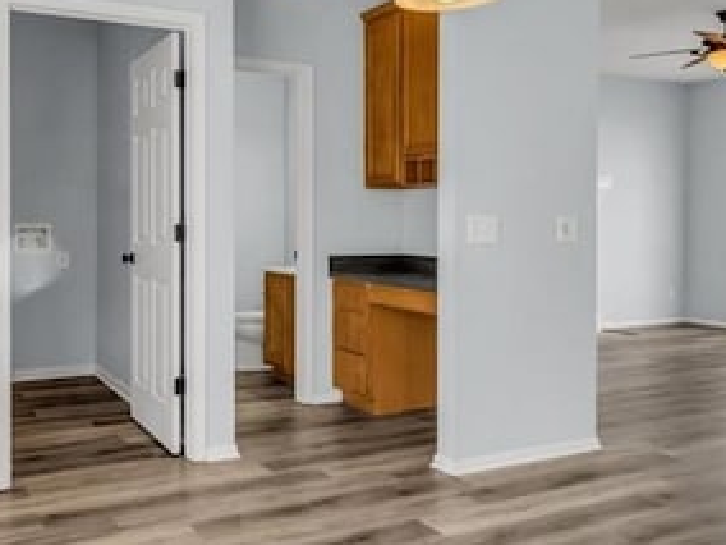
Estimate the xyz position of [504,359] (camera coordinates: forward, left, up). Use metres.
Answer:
(3.82, -0.65, -0.40)

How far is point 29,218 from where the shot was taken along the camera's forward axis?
5.17 meters

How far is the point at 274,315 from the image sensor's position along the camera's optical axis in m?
5.55

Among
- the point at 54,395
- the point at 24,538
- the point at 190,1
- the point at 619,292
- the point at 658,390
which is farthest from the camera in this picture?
the point at 619,292

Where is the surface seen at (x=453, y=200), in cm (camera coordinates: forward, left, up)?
(364, -40, 34)

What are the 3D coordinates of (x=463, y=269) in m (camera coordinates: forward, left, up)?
(3.68, -0.45, 0.03)

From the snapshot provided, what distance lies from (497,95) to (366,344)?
1.74 m

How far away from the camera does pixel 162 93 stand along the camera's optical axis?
12.1 feet

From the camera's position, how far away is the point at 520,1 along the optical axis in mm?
3731

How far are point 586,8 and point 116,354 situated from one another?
11.5 ft

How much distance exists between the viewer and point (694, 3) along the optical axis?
596 cm

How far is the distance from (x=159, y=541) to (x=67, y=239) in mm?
3128

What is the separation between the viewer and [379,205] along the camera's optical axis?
5.18 m

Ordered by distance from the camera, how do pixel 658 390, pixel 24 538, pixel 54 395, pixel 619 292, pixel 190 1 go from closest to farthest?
pixel 24 538
pixel 190 1
pixel 54 395
pixel 658 390
pixel 619 292

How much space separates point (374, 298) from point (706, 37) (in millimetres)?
3222

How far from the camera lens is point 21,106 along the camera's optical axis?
16.5ft

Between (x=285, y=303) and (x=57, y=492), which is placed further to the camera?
(x=285, y=303)

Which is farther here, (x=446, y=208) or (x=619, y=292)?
(x=619, y=292)

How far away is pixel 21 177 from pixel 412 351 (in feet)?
9.63

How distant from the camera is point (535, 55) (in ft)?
12.5

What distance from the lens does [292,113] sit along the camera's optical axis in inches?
192

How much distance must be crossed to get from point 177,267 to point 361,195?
1.76 meters

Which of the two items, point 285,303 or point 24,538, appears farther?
point 285,303
